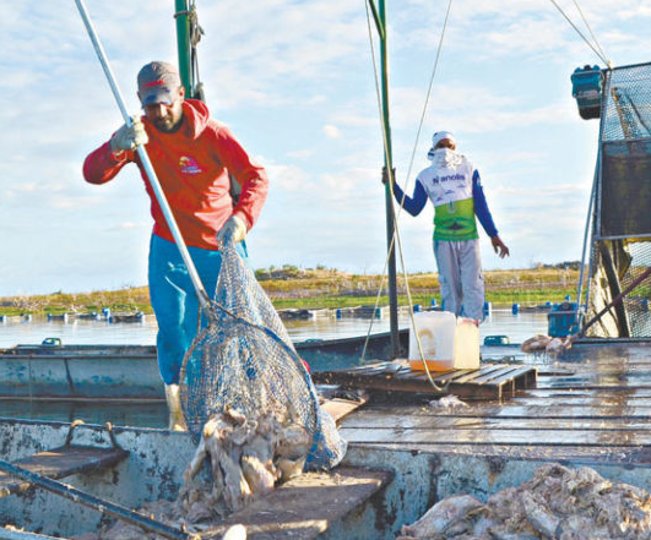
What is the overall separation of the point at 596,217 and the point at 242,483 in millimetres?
9075

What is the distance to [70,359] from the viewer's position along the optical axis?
13.7m

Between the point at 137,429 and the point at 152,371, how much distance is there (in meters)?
8.23

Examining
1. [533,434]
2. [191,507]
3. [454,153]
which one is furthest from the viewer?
[454,153]

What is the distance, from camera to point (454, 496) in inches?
156

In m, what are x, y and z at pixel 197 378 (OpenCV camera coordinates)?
(-0.71, 0.61, 4.66)

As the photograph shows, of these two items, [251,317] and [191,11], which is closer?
[251,317]

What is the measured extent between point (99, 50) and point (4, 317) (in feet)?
131

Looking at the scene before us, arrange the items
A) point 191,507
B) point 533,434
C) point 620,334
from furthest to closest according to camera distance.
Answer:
point 620,334 → point 533,434 → point 191,507

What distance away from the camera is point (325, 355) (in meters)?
12.7

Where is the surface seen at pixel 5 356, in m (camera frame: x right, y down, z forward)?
(-5.42, 1.48, 14.29)

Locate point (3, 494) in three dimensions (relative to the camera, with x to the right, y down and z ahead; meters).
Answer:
(-1.77, 1.24, 4.61)

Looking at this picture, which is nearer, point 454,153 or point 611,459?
point 611,459

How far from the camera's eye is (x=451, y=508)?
387 centimetres

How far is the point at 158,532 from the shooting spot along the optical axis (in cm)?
340

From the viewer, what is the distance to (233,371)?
4503mm

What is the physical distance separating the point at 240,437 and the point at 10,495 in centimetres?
183

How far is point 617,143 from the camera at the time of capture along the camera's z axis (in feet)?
40.8

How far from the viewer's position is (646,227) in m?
11.8

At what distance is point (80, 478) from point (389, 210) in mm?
4682

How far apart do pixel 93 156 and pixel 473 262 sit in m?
4.70

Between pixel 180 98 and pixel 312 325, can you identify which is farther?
pixel 312 325

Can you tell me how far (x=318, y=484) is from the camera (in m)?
4.33
